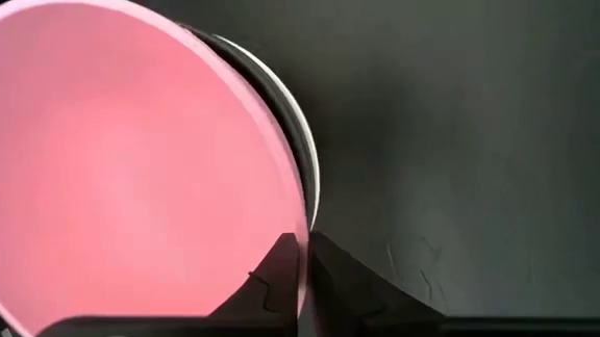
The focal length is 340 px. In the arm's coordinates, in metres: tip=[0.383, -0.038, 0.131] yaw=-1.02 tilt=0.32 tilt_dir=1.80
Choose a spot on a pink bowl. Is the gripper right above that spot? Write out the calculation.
Pink bowl: at (117, 180)
Spot straight below the gripper: (341, 171)
Error right in the picture ~ -0.100 m
Error up in the picture ~ 0.007 m (measured in the arm's xy plane; from this camera angle, the point appears below the landing spot)
Picture right, in the arm's axes = (cos(yaw), sin(yaw)) = (cos(-1.02), sin(-1.02)) = (0.523, -0.852)
Picture up, in the arm's axes = (-sin(yaw), cos(yaw)) = (0.852, 0.523)
Move = error right * picture right + error up * picture up = -0.100 * (0.523, -0.852) + 0.007 * (0.852, 0.523) = (-0.046, 0.089) m
Target = tip + move = (0.383, -0.038) + (-0.046, 0.089) = (0.337, 0.051) m
Length of the move = sqrt((-0.046)**2 + 0.089**2) = 0.100 m
Lined up (within 0.02 m)? 0.100 >= 0.02, so no
